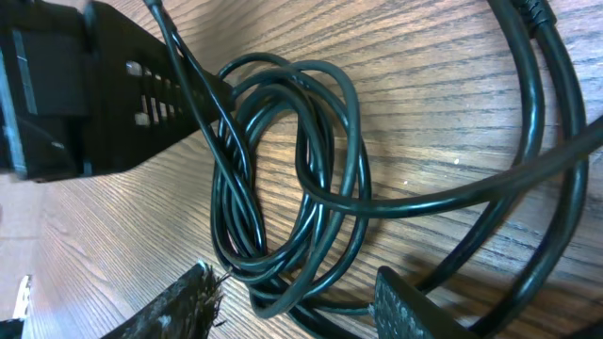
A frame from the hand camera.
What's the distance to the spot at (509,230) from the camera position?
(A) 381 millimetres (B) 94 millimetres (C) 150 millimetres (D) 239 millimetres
B
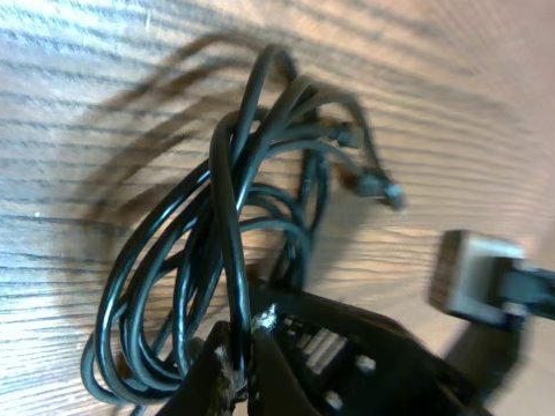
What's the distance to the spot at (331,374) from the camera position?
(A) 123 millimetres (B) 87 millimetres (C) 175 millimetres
C
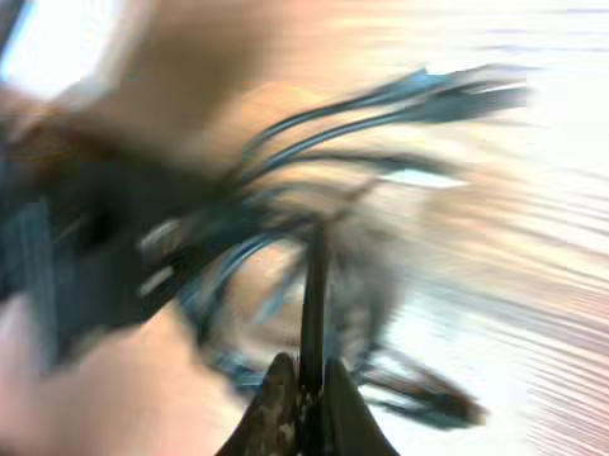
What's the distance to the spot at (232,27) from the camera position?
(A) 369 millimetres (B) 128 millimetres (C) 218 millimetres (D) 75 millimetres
C
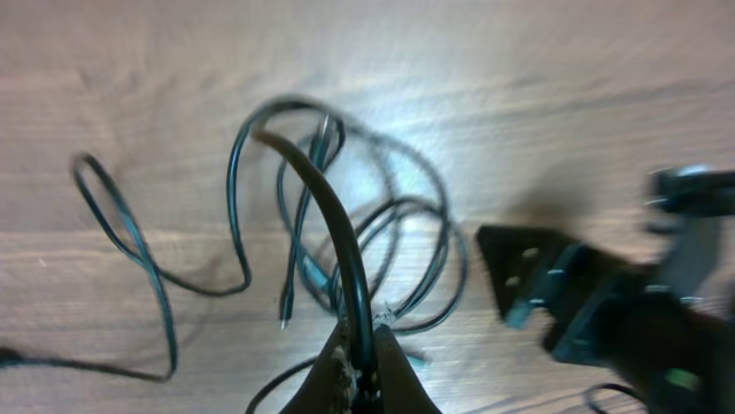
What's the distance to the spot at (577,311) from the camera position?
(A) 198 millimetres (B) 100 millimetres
A
